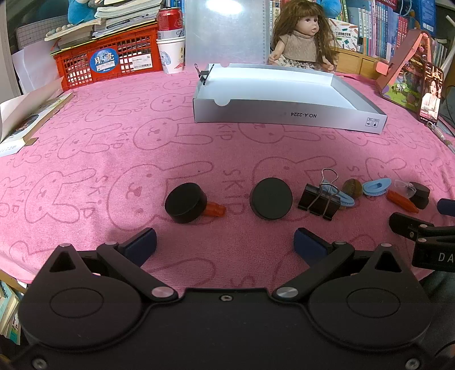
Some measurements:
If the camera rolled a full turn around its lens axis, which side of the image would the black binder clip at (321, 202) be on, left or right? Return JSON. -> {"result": "right"}
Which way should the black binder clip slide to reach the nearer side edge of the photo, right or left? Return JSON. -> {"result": "right"}
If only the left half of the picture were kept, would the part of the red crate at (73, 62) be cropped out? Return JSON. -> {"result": "no"}
